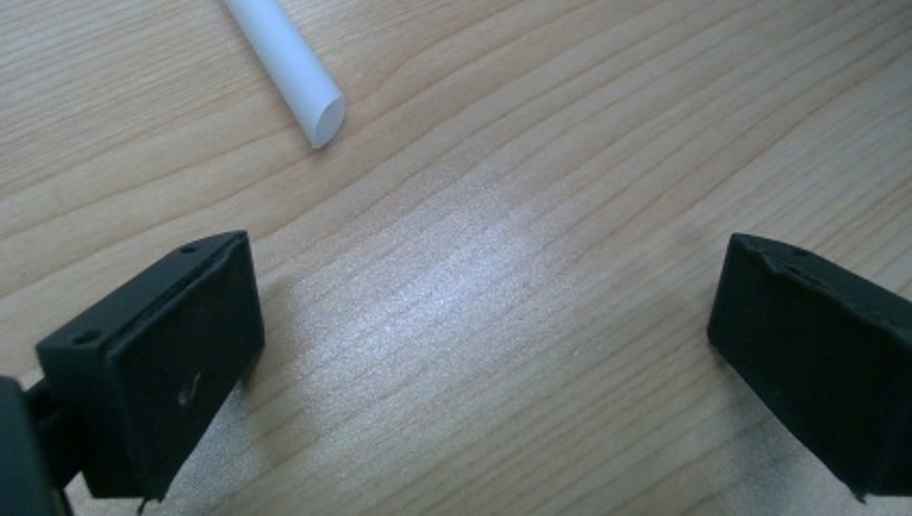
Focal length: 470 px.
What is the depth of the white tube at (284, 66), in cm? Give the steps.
Physical size ~ 1.2 cm
Edges: (269, 76), (311, 50)
Size in the image = sqrt((311 - 269)**2 + (76 - 50)**2) = 49 px
Depth = focal length * physical size / size in the image = 470 * 1.2 / 49 = 11.5 cm
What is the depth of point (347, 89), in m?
0.122
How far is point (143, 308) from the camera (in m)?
0.061
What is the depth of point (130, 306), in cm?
6.2
